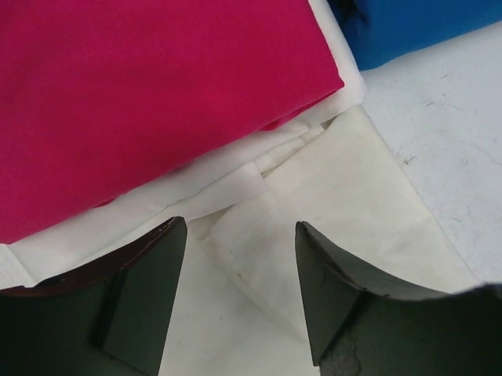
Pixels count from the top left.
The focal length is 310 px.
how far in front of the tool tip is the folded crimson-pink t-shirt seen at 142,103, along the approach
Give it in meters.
Approximately 0.036 meters.

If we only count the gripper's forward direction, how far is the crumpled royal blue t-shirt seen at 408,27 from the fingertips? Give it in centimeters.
About 8.5 centimeters, forward only.

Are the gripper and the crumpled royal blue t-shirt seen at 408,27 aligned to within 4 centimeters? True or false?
false

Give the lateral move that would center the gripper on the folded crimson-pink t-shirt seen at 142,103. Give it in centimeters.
4.4 centimeters left, approximately.

